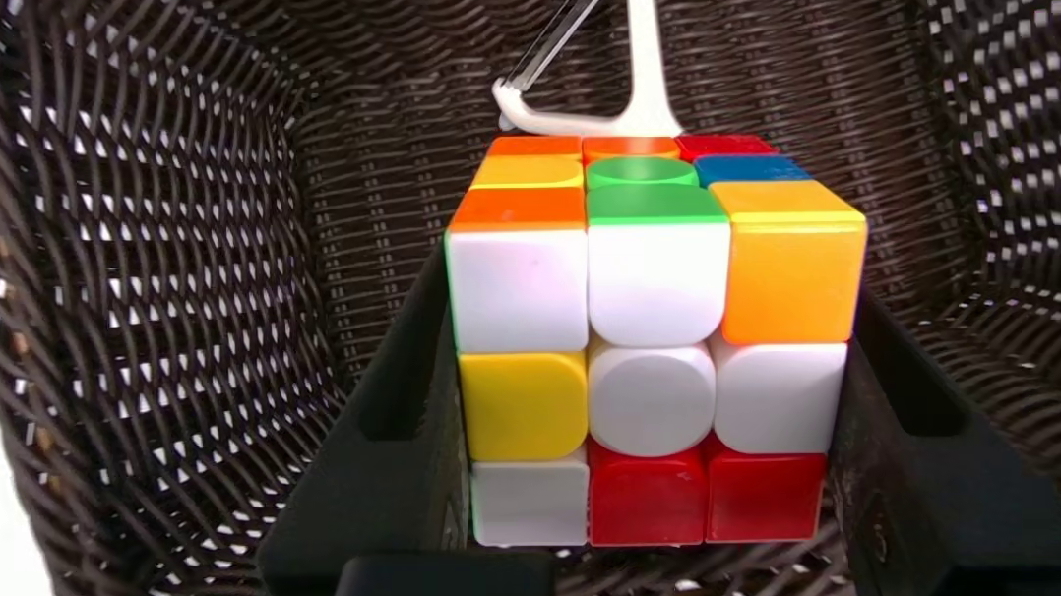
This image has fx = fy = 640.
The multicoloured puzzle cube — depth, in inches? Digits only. 3.6
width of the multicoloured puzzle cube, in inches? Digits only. 2.4
